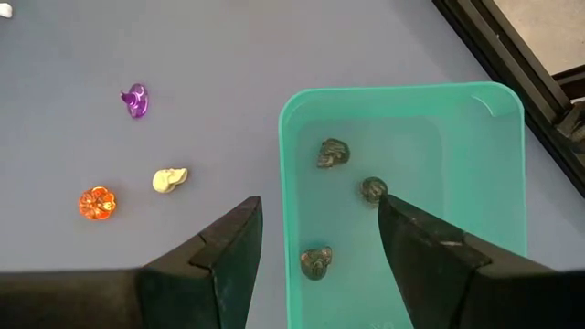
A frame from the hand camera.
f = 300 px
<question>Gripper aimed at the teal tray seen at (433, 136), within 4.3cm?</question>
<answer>no</answer>
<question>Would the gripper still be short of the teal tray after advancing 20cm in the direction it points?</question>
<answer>no</answer>
